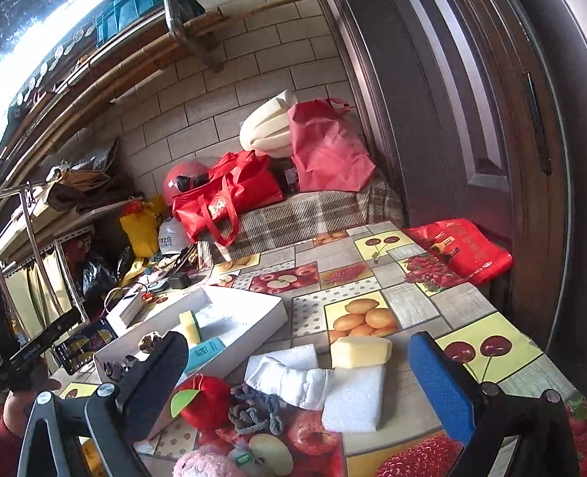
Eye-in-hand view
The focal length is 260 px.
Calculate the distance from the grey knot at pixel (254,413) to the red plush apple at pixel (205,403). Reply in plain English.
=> My estimate is 5 cm.
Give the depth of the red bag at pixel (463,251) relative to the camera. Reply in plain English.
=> Close to 62 cm.
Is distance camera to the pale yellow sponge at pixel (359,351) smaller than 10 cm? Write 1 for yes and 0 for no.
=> 0
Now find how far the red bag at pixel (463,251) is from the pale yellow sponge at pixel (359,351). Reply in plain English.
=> roughly 56 cm
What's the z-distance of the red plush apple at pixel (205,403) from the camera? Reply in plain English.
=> Estimated at 22 cm.
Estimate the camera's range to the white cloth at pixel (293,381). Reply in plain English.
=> It's about 23 cm away.
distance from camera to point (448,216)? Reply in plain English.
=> It's roughly 81 cm from the lens.
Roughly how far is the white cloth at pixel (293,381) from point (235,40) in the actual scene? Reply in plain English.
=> It comes to 142 cm.
